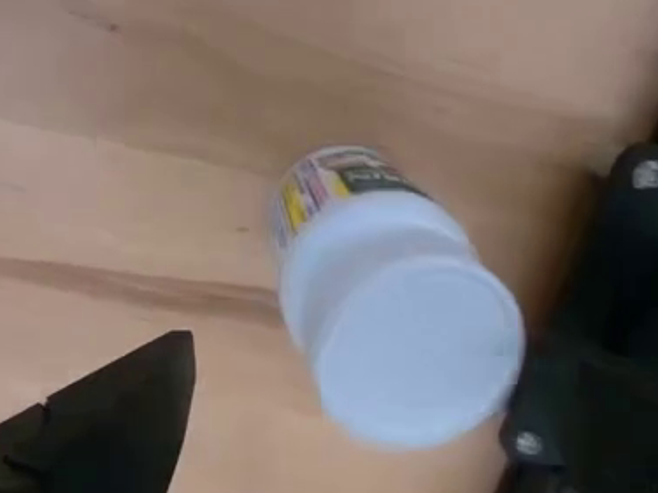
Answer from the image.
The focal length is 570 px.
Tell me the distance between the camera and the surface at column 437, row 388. 0.113m
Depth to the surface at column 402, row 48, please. 0.184m
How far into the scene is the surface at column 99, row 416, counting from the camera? 0.069m
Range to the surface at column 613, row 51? 0.195m
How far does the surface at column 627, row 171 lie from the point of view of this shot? 0.181m
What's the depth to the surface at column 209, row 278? 0.200m
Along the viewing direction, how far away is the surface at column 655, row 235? 0.188m
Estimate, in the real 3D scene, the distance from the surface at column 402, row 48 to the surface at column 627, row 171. 0.081m
